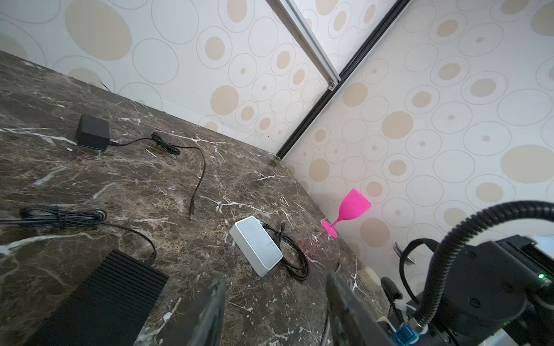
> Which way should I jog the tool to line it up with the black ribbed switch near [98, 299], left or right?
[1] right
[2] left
2
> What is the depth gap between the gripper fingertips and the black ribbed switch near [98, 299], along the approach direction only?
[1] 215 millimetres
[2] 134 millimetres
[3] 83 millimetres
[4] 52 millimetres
4
